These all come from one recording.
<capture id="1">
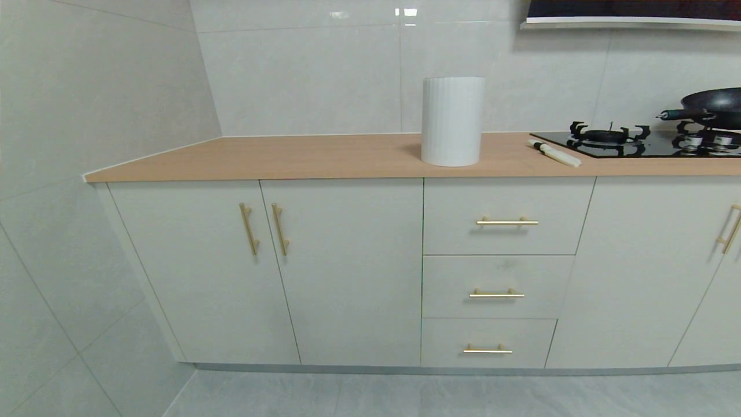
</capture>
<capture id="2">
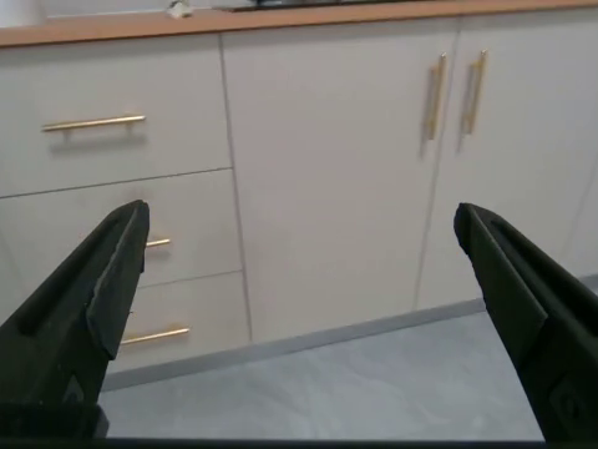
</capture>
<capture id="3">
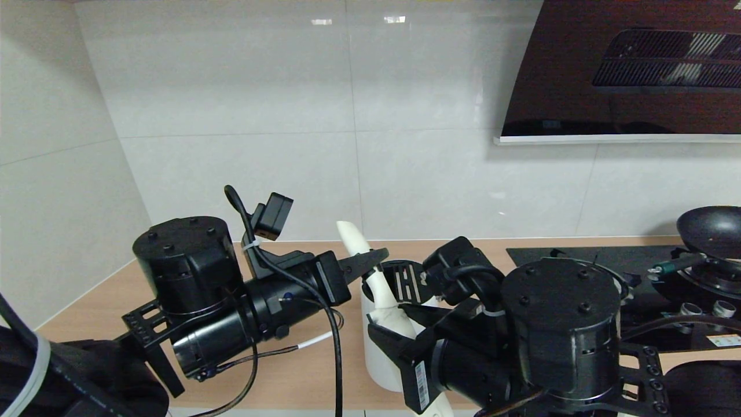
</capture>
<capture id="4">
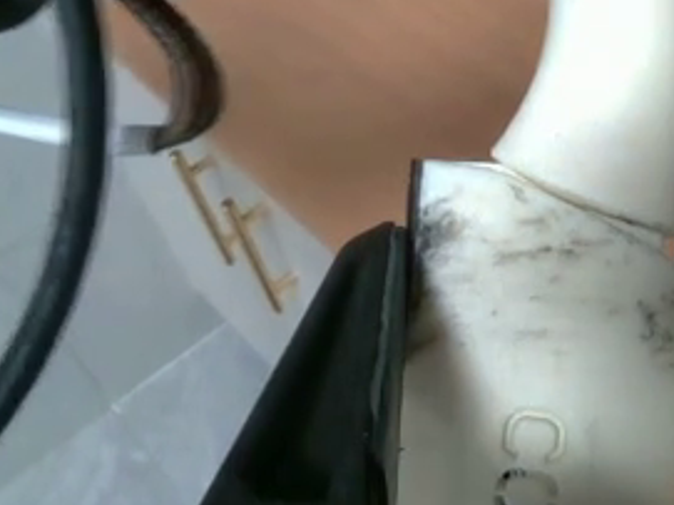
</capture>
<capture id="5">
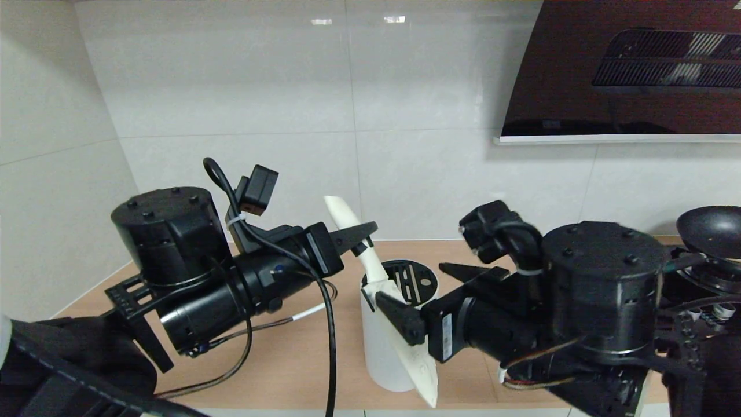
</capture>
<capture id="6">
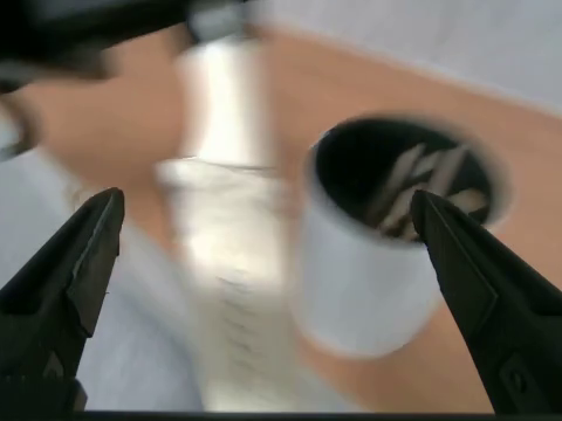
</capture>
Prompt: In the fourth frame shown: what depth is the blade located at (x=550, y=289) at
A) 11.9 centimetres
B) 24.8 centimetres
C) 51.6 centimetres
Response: A)

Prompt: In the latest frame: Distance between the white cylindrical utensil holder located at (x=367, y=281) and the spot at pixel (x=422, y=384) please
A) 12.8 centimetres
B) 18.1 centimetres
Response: B)

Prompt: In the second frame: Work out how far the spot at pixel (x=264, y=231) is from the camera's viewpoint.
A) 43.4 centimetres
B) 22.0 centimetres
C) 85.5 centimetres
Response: C)

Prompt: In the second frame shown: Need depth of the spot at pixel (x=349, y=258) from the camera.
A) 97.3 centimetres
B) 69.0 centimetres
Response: A)

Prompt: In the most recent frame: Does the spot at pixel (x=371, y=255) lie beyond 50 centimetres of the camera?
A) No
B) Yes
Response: A)

